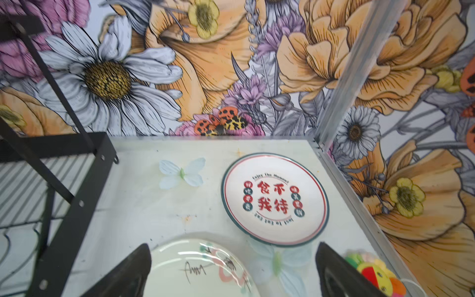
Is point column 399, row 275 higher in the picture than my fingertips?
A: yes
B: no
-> B: no
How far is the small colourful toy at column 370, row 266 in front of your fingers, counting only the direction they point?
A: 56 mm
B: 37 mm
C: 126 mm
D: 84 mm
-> D: 84 mm
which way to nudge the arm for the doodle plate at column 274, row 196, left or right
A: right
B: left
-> A: right
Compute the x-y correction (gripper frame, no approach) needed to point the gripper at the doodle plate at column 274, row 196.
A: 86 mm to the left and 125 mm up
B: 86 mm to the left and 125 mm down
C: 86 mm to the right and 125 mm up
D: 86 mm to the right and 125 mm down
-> D: 86 mm to the right and 125 mm down
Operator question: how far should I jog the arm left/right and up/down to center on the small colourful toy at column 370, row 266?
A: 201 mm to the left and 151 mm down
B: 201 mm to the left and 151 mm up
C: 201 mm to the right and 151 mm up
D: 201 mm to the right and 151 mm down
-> D: 201 mm to the right and 151 mm down
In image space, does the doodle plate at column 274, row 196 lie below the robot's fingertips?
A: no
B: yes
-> A: no
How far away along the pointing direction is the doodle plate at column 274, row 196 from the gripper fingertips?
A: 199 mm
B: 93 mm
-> A: 199 mm
